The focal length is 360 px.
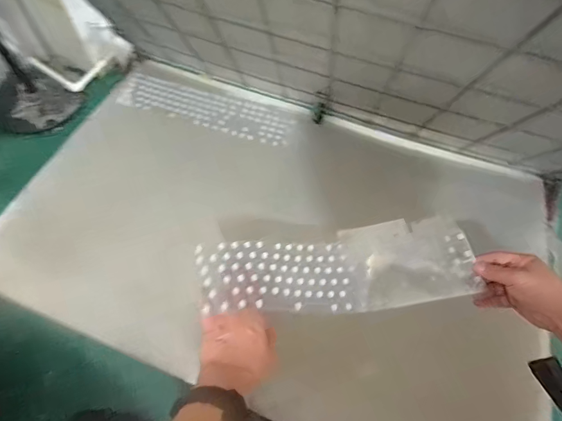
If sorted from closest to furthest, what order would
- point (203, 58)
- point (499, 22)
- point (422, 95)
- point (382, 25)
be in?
point (499, 22) → point (382, 25) → point (422, 95) → point (203, 58)

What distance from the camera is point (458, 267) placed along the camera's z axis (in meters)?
0.54

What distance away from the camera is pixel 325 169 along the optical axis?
812mm

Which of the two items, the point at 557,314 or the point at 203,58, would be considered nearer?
the point at 557,314

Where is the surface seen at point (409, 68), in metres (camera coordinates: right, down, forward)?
(0.175, -0.196, 0.513)

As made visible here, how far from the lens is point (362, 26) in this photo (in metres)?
0.45

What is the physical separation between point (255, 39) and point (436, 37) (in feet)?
0.91

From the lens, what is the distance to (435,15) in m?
0.39

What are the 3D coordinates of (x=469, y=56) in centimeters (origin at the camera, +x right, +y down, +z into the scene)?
(22.1, -18.2, 44.5)

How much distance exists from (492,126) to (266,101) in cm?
47.3

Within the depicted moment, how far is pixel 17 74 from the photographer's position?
1.26 meters

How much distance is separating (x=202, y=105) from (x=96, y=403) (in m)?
0.86

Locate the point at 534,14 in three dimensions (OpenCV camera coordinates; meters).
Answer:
(0.228, -0.177, 0.345)

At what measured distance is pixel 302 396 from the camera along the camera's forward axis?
55.5 centimetres

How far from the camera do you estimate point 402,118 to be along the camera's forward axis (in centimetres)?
73.0

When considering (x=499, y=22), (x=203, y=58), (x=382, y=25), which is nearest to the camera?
(x=499, y=22)

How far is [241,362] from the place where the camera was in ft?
1.37

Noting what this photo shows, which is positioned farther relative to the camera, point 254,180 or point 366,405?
point 254,180

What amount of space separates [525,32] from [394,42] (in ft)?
0.46

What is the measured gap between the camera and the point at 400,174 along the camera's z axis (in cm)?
76.4

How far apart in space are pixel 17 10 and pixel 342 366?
1602mm

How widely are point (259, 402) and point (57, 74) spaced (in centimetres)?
138.9

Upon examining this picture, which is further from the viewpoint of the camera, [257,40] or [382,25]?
[257,40]
